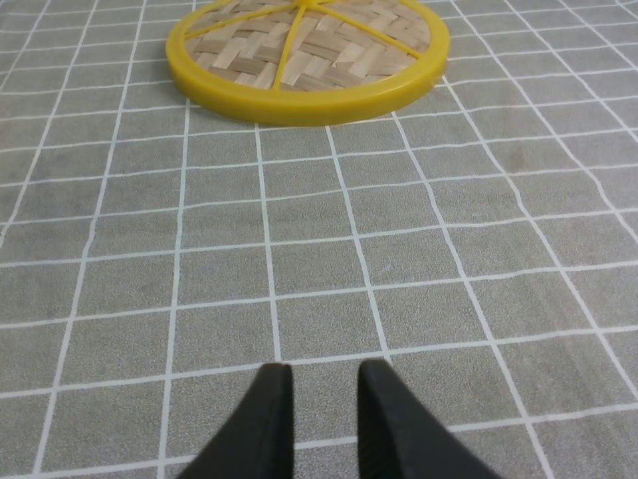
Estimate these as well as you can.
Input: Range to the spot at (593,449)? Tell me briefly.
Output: Estimated at 212 mm.
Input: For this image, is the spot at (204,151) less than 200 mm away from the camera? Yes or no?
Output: no
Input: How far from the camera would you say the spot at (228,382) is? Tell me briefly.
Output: Around 232 mm.
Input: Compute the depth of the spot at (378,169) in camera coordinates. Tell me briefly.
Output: 335 mm or so.
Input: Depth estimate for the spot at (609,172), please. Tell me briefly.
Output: The camera is 329 mm from the spot at (609,172).
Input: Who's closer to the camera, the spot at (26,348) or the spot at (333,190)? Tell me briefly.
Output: The spot at (26,348) is closer.
